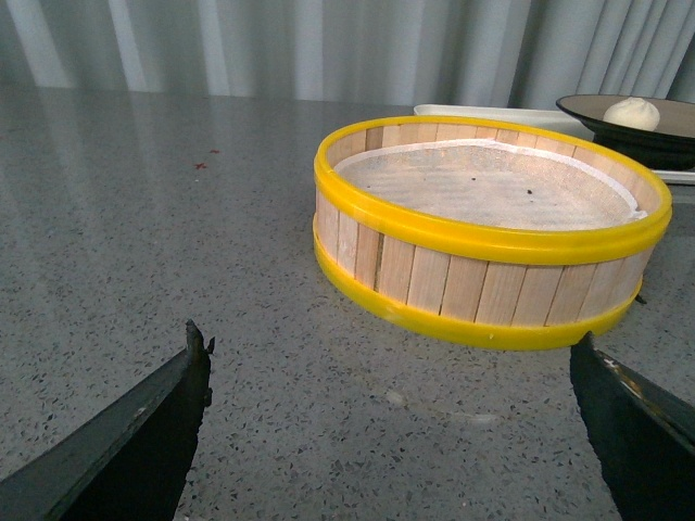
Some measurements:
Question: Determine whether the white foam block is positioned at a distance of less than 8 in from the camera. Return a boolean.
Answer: There isn't a white foam block in this view.

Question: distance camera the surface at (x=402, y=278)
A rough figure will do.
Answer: ~9 in.

